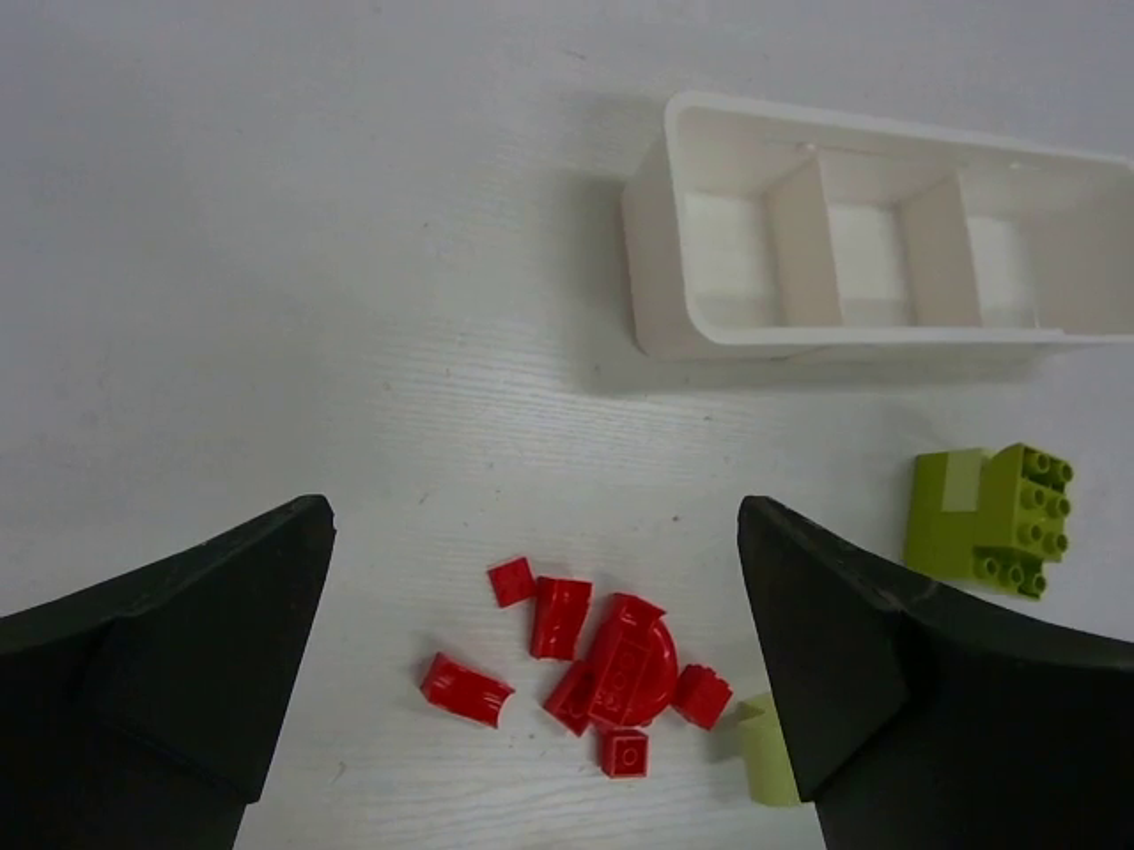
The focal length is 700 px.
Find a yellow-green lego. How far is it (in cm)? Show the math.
Position in the image: (989, 514)
Opposite edges: (981, 583), (997, 453)
Size in the image = sqrt((997 - 981)^2 + (583 - 453)^2) = 131 px
True size ≈ 5.9 cm
Depth = focal length * true size / size in the image = 700 * 5.9 / 131 = 31.5 cm
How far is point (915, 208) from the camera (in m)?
0.36
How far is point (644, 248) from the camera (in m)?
0.28
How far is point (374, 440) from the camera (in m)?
0.26
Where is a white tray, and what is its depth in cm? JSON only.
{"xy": [798, 234], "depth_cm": 31.9}
